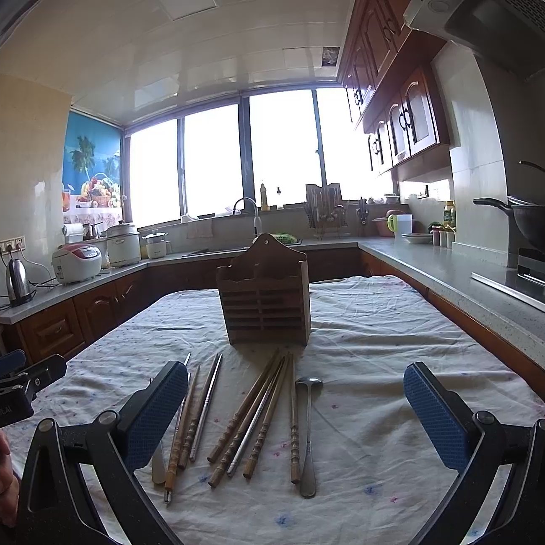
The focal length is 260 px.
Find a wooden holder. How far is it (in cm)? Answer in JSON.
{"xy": [264, 297], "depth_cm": 41.3}
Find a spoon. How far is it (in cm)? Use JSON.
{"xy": [309, 487], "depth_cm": 16.2}
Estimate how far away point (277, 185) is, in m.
2.115
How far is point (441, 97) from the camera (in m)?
0.729
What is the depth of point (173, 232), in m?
2.060
